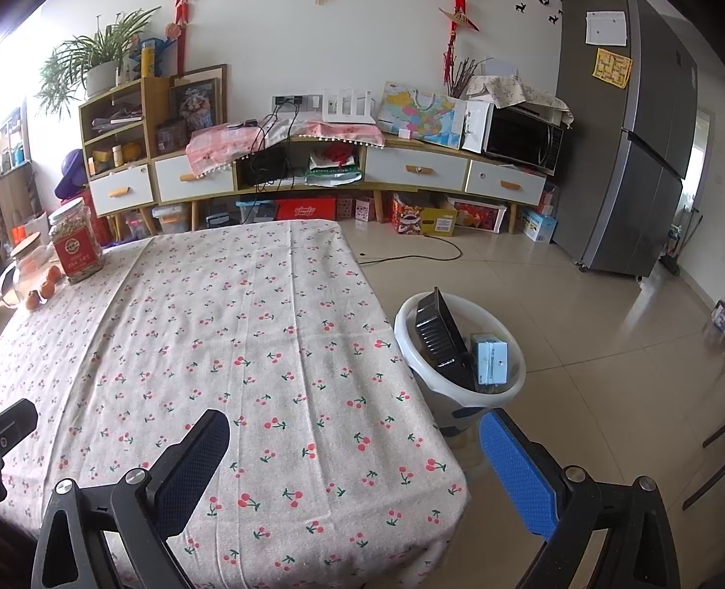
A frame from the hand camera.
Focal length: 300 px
Camera-wise, the surface at (594, 293) or the surface at (540, 101), which is closer?
Answer:
The surface at (540, 101)
From the camera, how far is the surface at (274, 509)?
Answer:
17.4 cm
What's the length of the vector from the surface at (274, 509) to the surface at (326, 69)?
Answer:
154.8 cm
How far back from the lens is the surface at (361, 374)?
Answer:
29.9 cm
Please tell me the depth of the surface at (326, 69) as seen from the camera.
Answer:
112.0 cm
Guess how far the surface at (428, 80) is from the lens.
Answer:
119.4 cm
I want to know how far the surface at (604, 384) is from the camera.
Answer:
68.9 cm
